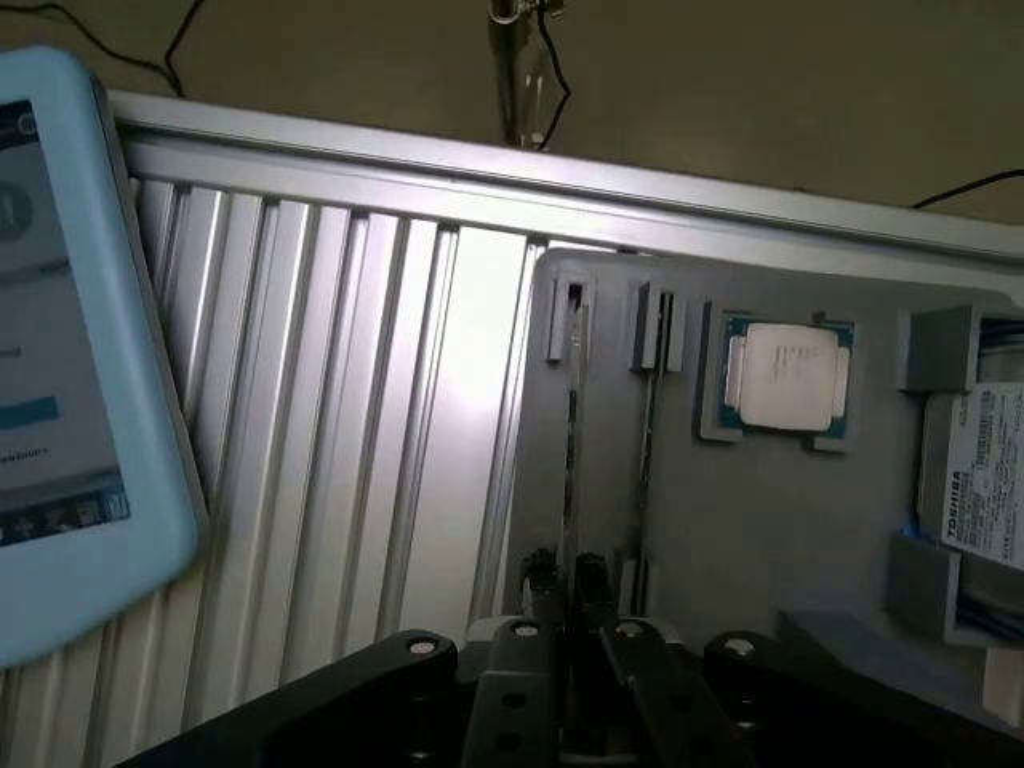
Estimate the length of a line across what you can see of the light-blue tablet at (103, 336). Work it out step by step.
True span ≈ 20.4 cm
Endpoints: (103, 96), (103, 620)
Apparent span = 620 − 96 = 524 px
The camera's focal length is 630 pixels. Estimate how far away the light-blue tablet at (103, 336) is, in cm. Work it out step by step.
Distance = focal length × true span / apparent span = 630 × 20.4 / 524 = 24.5 cm
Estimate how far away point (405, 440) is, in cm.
27.8
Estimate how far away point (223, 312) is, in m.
0.275
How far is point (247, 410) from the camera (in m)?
0.276
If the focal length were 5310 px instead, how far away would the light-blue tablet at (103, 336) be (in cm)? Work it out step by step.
Distance = focal length × true span / apparent span = 5310 × 20.4 / 524 = 206.7 cm
